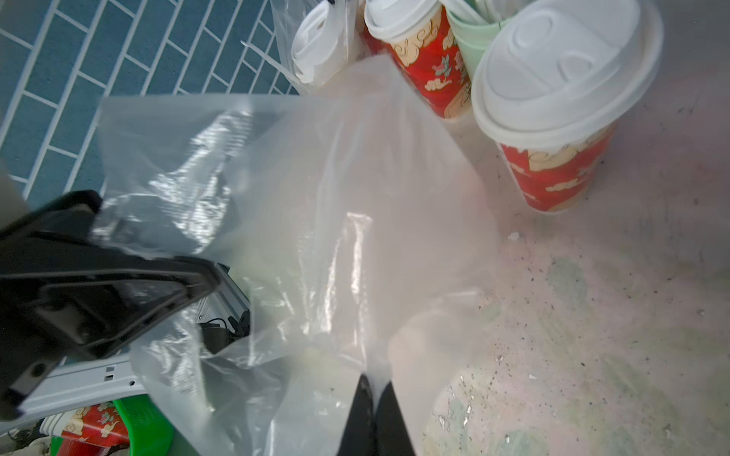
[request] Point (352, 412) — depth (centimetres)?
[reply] About 7 cm.
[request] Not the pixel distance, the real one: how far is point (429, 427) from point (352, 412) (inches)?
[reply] roughly 11 in
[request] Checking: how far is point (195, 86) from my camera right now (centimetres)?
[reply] Close to 54 cm.
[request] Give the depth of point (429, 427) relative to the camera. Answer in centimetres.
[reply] About 30 cm.
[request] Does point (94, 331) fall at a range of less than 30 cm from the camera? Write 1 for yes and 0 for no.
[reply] 1
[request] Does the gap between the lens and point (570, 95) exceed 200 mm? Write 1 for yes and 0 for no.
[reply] 0
